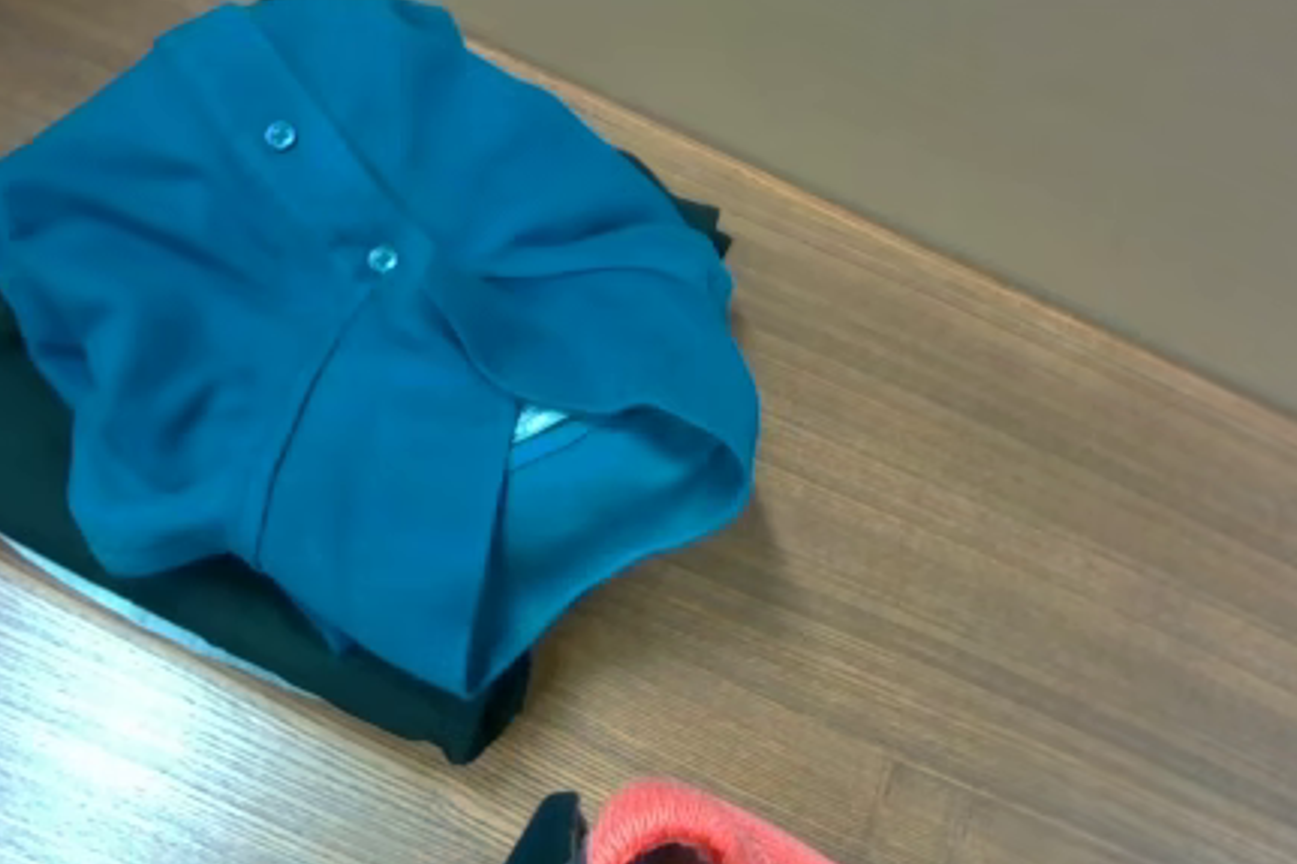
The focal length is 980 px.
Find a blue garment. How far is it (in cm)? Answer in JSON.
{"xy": [371, 344], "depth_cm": 33.2}
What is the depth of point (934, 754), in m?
0.414
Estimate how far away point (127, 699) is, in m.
0.367
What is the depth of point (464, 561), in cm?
30.9
